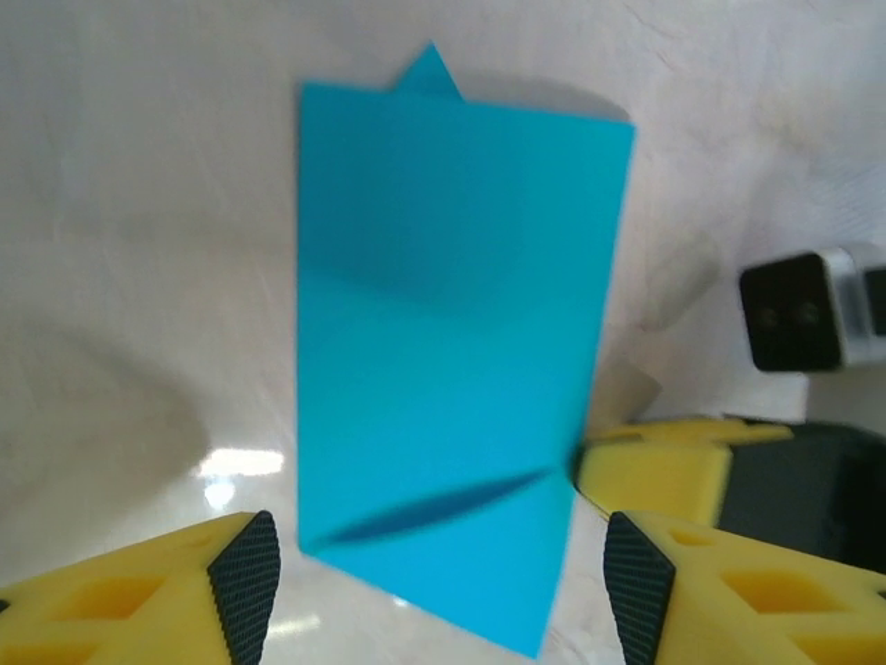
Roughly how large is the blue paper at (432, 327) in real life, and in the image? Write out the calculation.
True span ≈ 12.2 cm
Edges: (389, 590), (469, 104)
Span in pixels = √((469 − 389)² + (590 − 104)²) = 493 px
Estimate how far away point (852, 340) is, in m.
0.172
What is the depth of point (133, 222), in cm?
8.0
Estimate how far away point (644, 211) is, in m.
0.163
